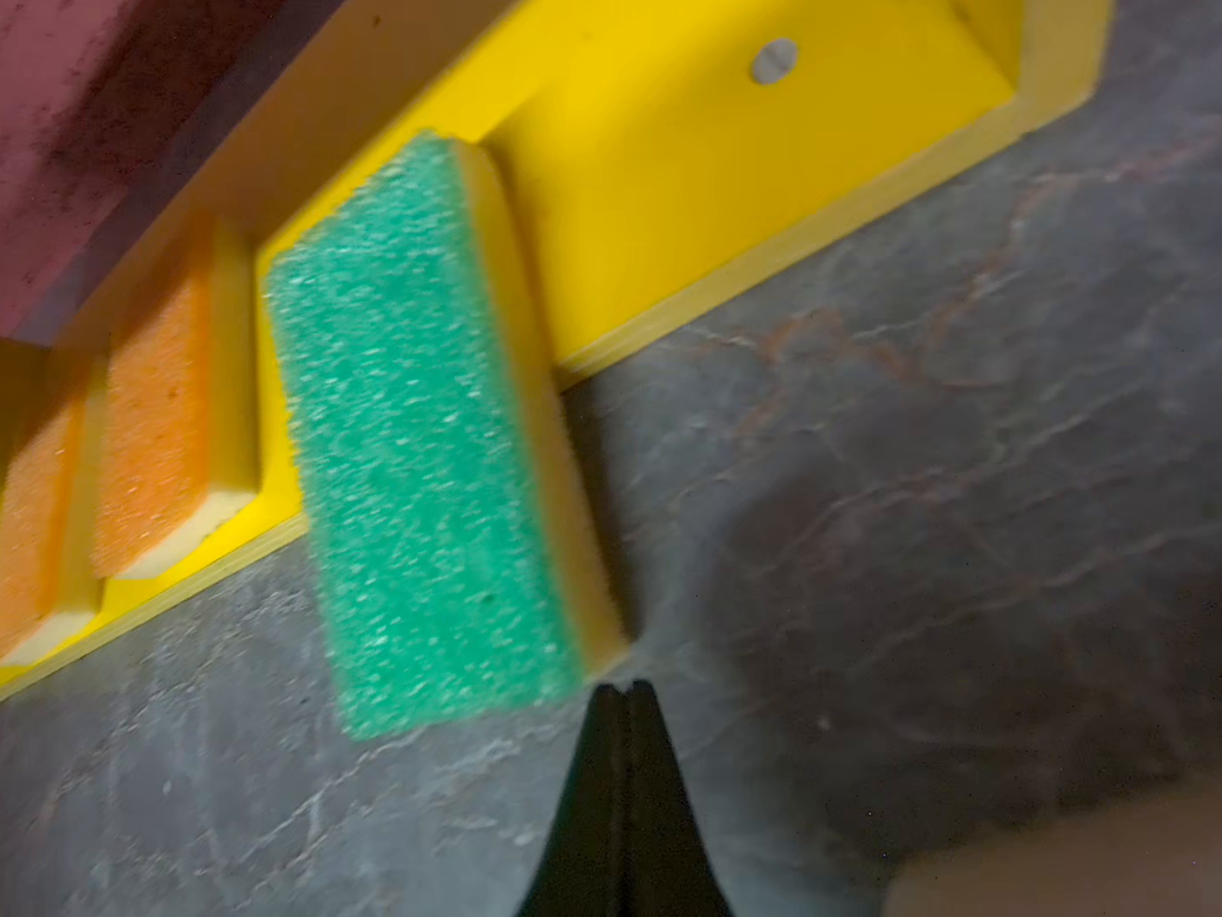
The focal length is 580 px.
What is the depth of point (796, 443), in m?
0.113
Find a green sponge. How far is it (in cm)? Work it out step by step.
Position in the image: (423, 438)
Opposite edges: (381, 169), (488, 710)
Span in the image = sqrt((488 - 381)^2 + (710 - 169)^2) = 551 px
Real span ≈ 11.4 cm
Distance from the camera = focal length * real span / span in the image = 580 * 11.4 / 551 = 12.0 cm
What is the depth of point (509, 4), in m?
0.176
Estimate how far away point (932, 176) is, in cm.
10.7
